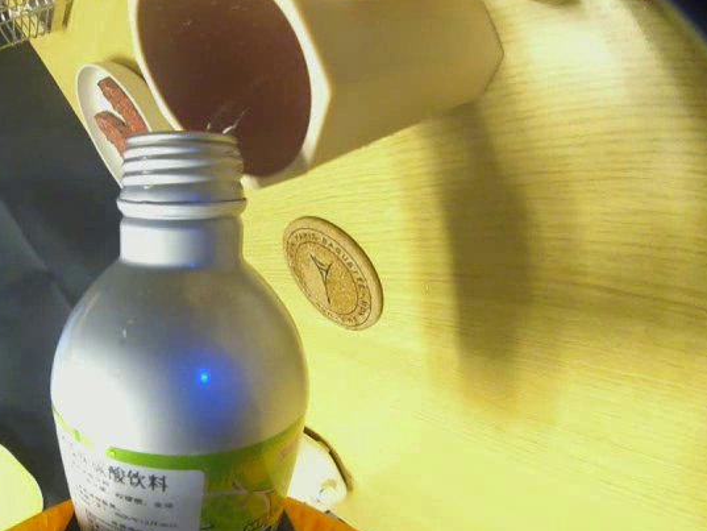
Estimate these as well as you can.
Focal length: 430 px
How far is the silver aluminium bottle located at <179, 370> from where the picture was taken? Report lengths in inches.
About 2.9 in.
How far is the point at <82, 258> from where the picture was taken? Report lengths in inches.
About 22.6 in.
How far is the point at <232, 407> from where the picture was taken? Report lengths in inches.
About 3.0 in.
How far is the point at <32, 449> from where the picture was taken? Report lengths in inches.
About 19.8 in.
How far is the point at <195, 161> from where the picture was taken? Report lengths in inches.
About 3.2 in.
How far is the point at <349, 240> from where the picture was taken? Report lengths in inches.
About 11.4 in.
